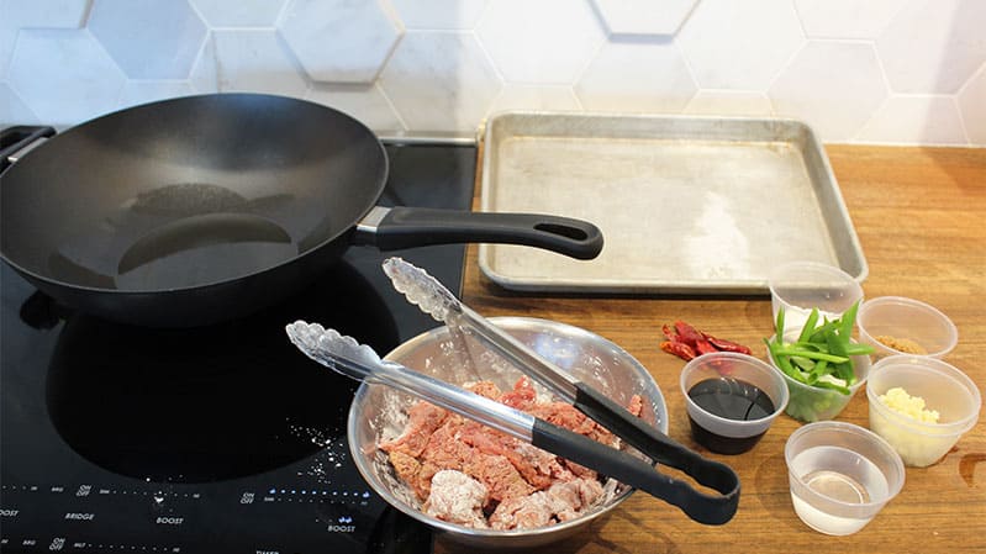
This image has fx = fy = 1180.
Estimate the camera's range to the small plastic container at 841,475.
0.754 metres
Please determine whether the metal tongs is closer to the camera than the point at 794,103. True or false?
true
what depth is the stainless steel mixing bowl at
0.794 metres
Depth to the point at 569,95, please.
1.040 metres
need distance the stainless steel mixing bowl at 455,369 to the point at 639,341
0.140 metres
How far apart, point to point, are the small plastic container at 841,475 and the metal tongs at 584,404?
0.180 metres
